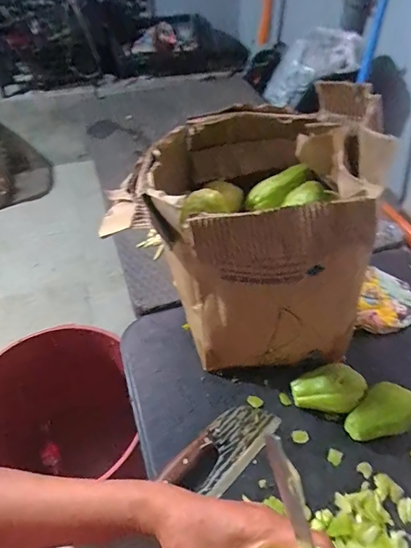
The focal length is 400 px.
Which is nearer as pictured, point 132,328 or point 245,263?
point 245,263

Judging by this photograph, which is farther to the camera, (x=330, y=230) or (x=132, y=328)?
(x=132, y=328)

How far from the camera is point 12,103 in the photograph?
7.895ft

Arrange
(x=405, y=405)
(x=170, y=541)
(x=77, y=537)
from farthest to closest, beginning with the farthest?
1. (x=405, y=405)
2. (x=77, y=537)
3. (x=170, y=541)

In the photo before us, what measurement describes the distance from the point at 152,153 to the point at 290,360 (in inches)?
17.18

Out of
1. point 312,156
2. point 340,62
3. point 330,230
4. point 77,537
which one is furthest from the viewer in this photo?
point 340,62

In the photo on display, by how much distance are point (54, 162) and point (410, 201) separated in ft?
6.78

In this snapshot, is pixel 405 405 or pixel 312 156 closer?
pixel 405 405

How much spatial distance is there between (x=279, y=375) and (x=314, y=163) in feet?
1.30

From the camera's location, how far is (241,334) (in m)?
0.74

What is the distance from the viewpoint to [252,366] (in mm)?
736

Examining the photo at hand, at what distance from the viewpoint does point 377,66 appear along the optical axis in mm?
1691

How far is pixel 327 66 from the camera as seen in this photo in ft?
5.28

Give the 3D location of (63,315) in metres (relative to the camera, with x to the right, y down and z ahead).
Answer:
(-0.625, 0.180, 1.754)

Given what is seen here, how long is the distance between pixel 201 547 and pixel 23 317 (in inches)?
64.32

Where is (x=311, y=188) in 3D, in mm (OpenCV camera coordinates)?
(199, -161, 746)

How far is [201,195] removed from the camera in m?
0.68

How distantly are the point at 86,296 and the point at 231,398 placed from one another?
3.828ft

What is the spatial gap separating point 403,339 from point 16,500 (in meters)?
0.74

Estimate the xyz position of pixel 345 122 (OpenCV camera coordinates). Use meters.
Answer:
(0.248, -0.268, 0.708)

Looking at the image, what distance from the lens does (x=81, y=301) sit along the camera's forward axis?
1.73 meters

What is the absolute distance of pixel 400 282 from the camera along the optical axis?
91.9 cm

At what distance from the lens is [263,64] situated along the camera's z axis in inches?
91.48
